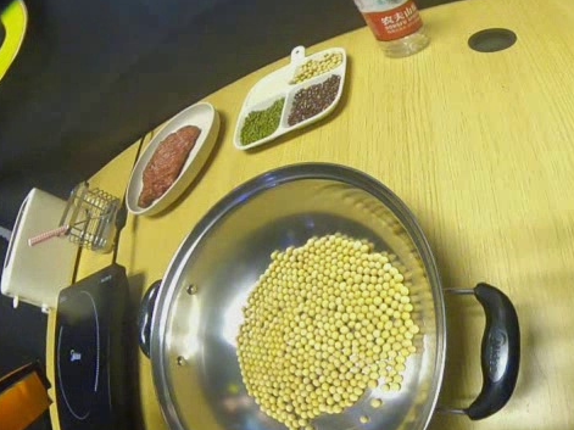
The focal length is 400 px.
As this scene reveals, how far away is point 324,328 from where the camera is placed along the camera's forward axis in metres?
0.307

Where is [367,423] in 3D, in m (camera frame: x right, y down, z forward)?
(0.048, 0.174, 0.250)

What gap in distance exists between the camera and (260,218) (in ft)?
1.161

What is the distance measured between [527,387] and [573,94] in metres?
0.309

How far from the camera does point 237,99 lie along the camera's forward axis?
0.634 meters

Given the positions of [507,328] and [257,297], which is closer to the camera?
[507,328]

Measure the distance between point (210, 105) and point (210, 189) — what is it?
0.576 feet

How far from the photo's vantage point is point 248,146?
49.2 centimetres

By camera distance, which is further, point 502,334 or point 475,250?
point 475,250

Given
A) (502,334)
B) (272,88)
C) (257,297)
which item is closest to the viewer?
(502,334)

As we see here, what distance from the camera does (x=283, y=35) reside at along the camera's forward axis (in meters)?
0.586

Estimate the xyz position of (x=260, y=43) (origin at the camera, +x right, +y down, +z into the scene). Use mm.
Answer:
(-80, -320, 604)

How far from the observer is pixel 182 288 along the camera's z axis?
0.362 meters

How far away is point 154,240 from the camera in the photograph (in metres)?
0.561

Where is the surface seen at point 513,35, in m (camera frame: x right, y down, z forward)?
(0.234, -0.265, 0.375)

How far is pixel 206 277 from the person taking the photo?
14.54 inches

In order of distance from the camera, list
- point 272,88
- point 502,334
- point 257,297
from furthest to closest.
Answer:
point 272,88, point 257,297, point 502,334

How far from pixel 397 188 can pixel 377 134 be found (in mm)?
87

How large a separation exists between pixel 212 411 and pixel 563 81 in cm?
49.3

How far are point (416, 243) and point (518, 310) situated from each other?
9.3cm

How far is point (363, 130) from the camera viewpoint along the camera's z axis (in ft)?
1.343

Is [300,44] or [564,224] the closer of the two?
[564,224]

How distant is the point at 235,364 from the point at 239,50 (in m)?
0.541
